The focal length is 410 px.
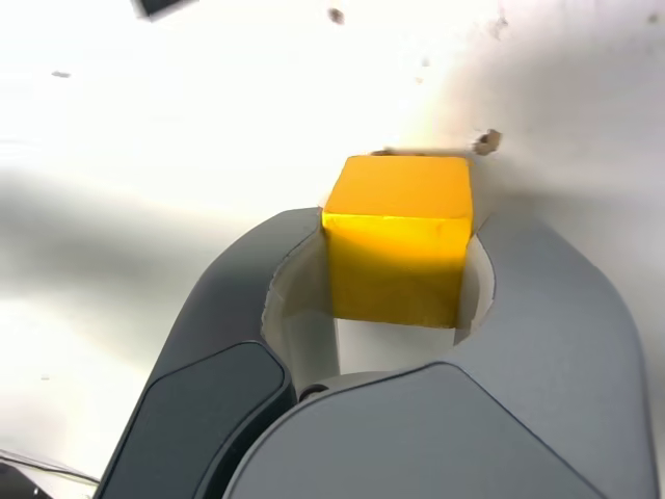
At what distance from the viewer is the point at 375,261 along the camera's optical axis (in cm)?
10.9

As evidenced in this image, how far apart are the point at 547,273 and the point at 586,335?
0.055 feet

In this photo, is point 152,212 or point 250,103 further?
point 152,212

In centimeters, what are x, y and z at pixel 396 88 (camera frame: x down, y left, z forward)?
(-5.9, -2.4, 14.7)

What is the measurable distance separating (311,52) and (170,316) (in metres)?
0.18

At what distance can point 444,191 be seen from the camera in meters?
0.11

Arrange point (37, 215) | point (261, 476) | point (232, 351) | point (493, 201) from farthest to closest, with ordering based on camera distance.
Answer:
point (37, 215), point (493, 201), point (232, 351), point (261, 476)

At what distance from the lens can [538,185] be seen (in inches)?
6.05

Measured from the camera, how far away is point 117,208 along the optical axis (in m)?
0.21

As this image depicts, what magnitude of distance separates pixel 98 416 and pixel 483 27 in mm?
411

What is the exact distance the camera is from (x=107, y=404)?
345mm

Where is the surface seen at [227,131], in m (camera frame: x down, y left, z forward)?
(-0.051, 0.044, 0.173)

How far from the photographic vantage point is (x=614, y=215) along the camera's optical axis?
0.15 m

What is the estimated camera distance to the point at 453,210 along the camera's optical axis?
0.10 metres

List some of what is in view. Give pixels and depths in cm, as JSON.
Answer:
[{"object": "brownish chip", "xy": [489, 140], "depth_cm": 14.9}, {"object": "white tabletop", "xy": [209, 105], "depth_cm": 16.9}, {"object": "yellow cube", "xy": [398, 236], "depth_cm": 10.3}]

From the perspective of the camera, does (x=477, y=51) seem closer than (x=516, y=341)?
No

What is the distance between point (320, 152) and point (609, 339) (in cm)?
12.7

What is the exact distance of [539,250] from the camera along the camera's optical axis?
87 mm
